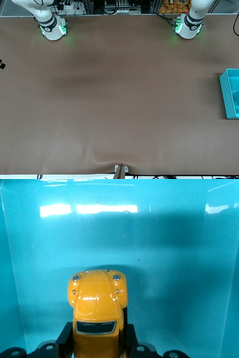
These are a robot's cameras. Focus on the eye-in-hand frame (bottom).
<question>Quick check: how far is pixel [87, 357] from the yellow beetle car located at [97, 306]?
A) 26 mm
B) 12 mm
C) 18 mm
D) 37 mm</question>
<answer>D</answer>
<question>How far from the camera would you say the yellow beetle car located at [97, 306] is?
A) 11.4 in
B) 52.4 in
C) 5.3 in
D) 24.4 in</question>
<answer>C</answer>
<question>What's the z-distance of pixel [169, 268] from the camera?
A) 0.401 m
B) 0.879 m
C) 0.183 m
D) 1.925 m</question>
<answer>C</answer>
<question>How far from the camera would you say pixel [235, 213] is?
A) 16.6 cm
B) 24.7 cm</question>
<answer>A</answer>
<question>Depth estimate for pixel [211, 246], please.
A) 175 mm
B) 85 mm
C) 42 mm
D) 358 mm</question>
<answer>A</answer>
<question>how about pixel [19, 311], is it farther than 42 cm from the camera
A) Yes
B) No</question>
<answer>B</answer>
